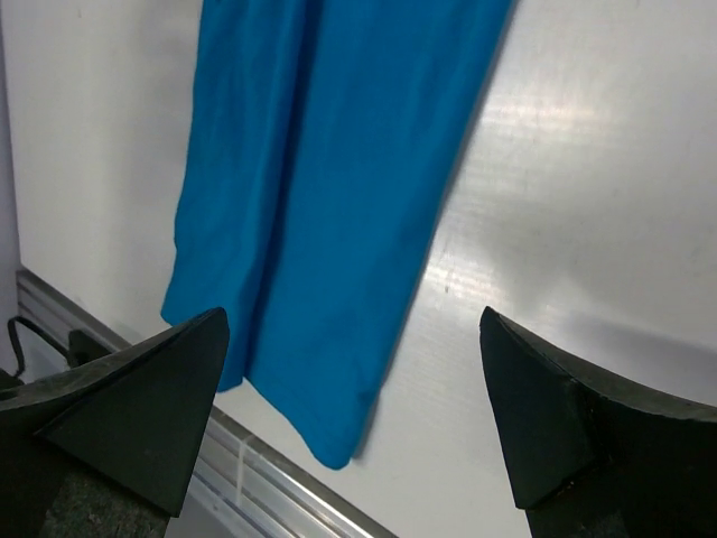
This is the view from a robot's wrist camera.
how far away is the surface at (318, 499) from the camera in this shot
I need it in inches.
Roughly 11.9 inches.
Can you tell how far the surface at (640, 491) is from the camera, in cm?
Roughly 6.2 centimeters.
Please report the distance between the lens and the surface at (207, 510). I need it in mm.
Roughly 387 millimeters.
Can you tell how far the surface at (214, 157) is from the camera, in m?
Roughly 0.304 meters.
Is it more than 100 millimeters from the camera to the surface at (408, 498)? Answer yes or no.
Yes.
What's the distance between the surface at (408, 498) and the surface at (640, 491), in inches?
Roughly 8.6 inches.
